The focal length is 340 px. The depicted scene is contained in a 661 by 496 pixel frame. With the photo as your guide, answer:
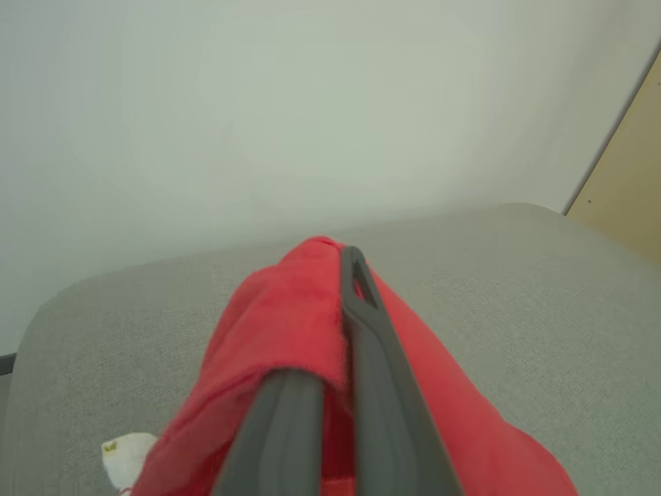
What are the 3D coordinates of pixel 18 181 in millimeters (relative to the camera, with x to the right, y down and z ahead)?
(-447, -97, 476)

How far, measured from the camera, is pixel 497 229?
24.01 inches

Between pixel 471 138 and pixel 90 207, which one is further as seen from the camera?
pixel 471 138

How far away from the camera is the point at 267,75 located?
1.812 ft

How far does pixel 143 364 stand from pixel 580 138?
1147 millimetres

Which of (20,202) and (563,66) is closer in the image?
(20,202)

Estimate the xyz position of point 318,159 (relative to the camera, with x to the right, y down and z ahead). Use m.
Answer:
(-0.020, -0.172, 0.670)

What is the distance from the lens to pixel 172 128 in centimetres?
53.1

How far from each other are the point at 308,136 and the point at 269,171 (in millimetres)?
96

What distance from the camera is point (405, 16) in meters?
0.600

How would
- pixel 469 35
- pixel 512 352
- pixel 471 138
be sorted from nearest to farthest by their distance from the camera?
pixel 512 352 < pixel 469 35 < pixel 471 138

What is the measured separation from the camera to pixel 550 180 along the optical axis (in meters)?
1.034

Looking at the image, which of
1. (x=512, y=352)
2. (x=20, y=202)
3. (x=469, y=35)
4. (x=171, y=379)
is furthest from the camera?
(x=469, y=35)

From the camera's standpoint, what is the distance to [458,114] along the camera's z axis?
0.755 metres

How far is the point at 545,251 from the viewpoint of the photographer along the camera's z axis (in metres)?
0.596

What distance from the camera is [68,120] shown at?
468mm

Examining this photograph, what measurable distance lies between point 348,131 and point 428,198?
299 mm

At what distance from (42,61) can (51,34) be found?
35 millimetres

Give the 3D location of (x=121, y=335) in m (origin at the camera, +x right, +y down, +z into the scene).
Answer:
(-0.231, 0.096, 0.366)

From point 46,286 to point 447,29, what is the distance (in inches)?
33.44

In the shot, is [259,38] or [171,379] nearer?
[171,379]

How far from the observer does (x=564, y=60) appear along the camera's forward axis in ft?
2.629

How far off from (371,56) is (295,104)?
157 millimetres
